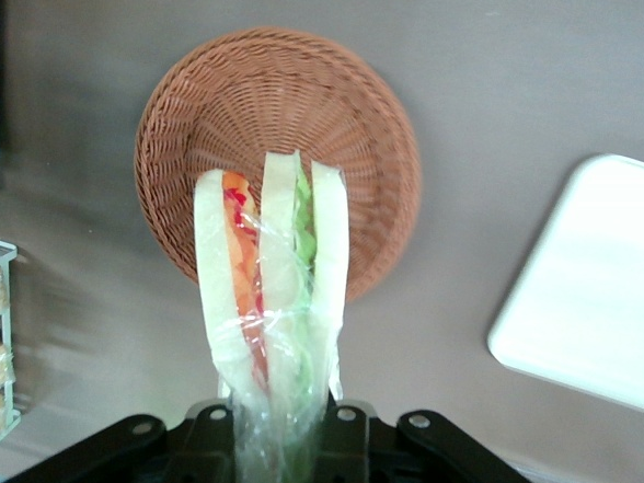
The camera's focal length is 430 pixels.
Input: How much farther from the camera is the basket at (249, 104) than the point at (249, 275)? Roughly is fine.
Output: 0.31 m
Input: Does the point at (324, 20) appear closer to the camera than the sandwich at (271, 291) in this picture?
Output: no
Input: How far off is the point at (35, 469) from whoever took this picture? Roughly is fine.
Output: 0.09 m
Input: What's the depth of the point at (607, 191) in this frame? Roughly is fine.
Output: 0.44 m
